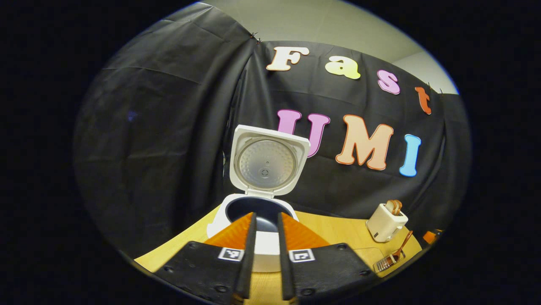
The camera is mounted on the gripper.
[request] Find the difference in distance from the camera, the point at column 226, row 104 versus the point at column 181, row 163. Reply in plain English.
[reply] Compared with the point at column 181, row 163, the point at column 226, row 104 is farther from the lens by 6.7 in.
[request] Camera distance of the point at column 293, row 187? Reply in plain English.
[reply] The estimated depth of the point at column 293, row 187 from the camera is 16.7 in.
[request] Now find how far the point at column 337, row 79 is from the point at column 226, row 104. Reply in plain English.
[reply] distance from the point at column 226, row 104 to the point at column 337, row 79 is roughly 26.0 in
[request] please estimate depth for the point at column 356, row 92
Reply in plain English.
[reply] The camera sees the point at column 356, row 92 at a depth of 22.0 in.
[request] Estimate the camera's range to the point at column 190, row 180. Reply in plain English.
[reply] By my estimate, the point at column 190, row 180 is 24.0 in from the camera.
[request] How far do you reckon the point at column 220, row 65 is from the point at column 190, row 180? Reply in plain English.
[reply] As the crow flies, the point at column 220, row 65 to the point at column 190, row 180 is 28.8 in.
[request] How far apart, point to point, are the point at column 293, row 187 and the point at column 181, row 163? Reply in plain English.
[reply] The segment joining the point at column 293, row 187 and the point at column 181, row 163 has a length of 19.5 in.
